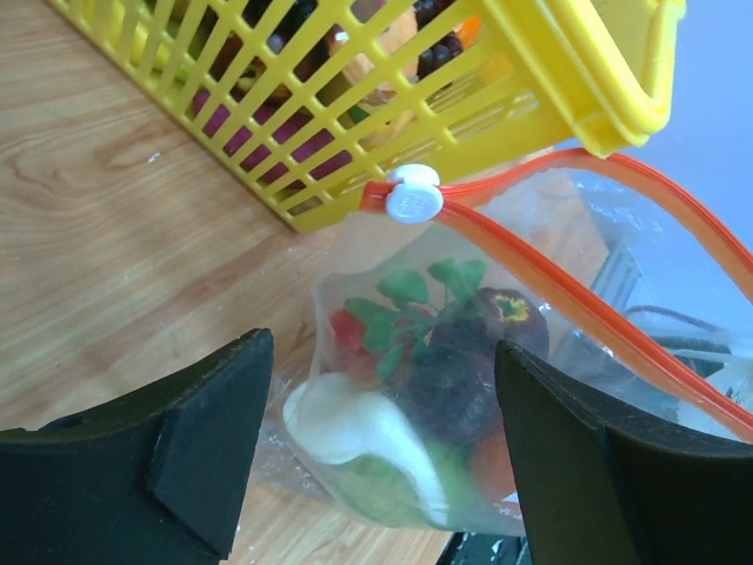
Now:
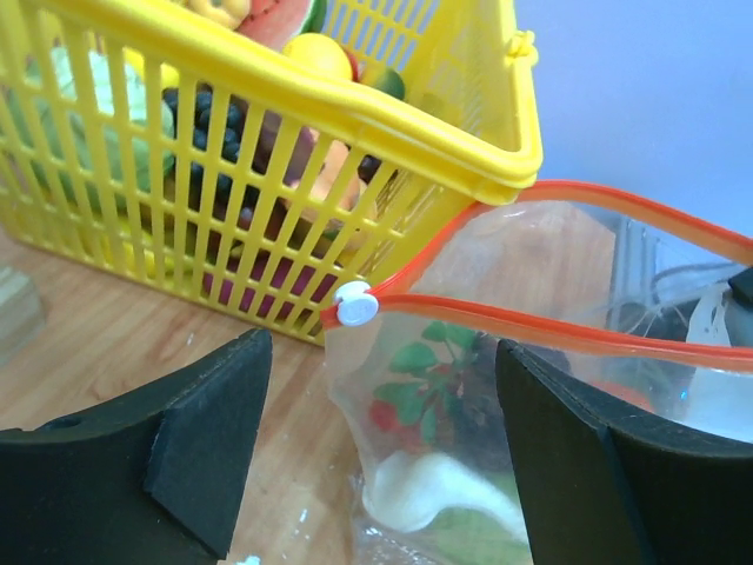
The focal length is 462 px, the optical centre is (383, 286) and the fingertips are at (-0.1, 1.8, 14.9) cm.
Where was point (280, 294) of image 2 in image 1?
[278, 152]
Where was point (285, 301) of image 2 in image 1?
[280, 162]
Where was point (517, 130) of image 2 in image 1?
[650, 75]
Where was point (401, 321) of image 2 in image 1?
[443, 240]
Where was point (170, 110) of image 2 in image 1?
out of view
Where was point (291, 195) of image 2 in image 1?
[352, 30]
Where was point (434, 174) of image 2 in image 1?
[544, 78]
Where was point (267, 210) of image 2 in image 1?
[315, 36]
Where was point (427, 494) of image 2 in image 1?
[358, 433]
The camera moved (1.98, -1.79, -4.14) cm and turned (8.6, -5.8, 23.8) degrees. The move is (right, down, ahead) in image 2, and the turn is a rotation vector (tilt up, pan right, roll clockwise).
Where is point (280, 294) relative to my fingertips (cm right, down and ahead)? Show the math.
In image 1: (278, 152)
Lens distortion: small
Corrected for the turn = (278, 152) rotated by (-8.6, 5.8, -23.8) degrees = (298, 266)
Parallax in y = 266 - 294 = -28 px
Pixels from centre = 266 - 286 = -20 px
Depth = (focal length * move down - pixels from centre * move ahead) / parallax = (462 * (-1.79) - (-20) * (-4.14)) / (-28) = (-826.98 - 82.8) / (-28) = -909.78 / (-28) = 32.5 cm
Right of the camera = (x - centre x) * depth / focal length = (280 - 383) * 32.5 / 462 = -7.2 cm
Down from the camera = (y - centre y) * depth / focal length = (294 - 286) * 32.5 / 462 = 0.6 cm
From the fingertips = (right, down, depth) - fingertips = (-7.2, 0.6, 32.5) - (-0.1, 1.8, 14.9) = (-7.1, -1.2, 17.6) cm
Would closing now pinch that exact spot? no
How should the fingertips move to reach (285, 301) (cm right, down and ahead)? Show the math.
In image 1: (280, 162)
Lens distortion: small
Corrected for the turn = (280, 162) rotated by (-8.6, 5.8, -23.8) degrees = (303, 274)
Parallax in y = 274 - 301 = -27 px
Pixels from centre = 274 - 286 = -12 px
Depth = (focal length * move down - pixels from centre * move ahead) / parallax = (462 * (-1.79) - (-12) * (-4.14)) / (-27) = (-826.98 - 49.68) / (-27) = -876.66 / (-27) = 32.5 cm
Right of the camera = (x - centre x) * depth / focal length = (285 - 383) * 32.5 / 462 = -6.9 cm
Down from the camera = (y - centre y) * depth / focal length = (301 - 286) * 32.5 / 462 = 1.1 cm
From the fingertips = (right, down, depth) - fingertips = (-6.9, 1.1, 32.5) - (-0.1, 1.8, 14.9) = (-6.8, -0.7, 17.6) cm
Would closing now pinch that exact spot? no
